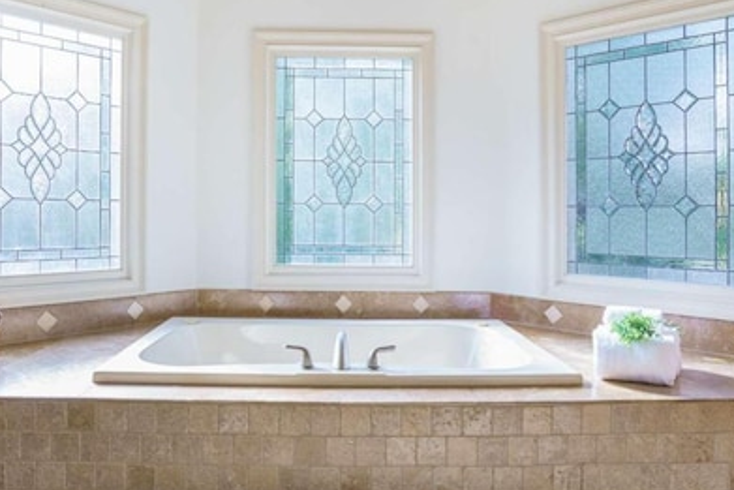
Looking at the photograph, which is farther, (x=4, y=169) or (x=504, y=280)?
(x=504, y=280)

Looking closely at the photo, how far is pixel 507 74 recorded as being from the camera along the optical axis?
304cm

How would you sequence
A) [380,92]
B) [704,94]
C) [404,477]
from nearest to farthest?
[404,477] → [704,94] → [380,92]

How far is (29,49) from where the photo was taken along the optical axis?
2.61 metres

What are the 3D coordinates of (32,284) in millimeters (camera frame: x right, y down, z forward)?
(-1547, 179, 2666)

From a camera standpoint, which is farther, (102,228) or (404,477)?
(102,228)

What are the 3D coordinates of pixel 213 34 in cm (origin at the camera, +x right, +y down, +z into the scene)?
(-83, -113, 304)

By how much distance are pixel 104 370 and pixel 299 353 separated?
0.95m

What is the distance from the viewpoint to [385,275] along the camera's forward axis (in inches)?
123

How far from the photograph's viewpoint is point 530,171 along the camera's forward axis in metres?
3.01

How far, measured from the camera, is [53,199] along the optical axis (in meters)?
2.72

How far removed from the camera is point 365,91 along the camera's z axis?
10.2ft

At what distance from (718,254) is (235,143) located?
2361 mm

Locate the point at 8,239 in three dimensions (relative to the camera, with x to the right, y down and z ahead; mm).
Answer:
(-1633, -28, 2607)

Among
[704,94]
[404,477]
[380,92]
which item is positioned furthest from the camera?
[380,92]

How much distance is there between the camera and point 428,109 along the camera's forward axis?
307cm

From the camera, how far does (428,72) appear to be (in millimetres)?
3047

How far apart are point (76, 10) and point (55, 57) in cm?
24

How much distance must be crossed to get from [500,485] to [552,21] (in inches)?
85.4

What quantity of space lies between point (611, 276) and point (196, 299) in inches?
83.6

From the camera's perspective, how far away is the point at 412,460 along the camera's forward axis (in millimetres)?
1914

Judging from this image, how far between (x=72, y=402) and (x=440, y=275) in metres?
1.87

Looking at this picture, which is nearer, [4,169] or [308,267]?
[4,169]
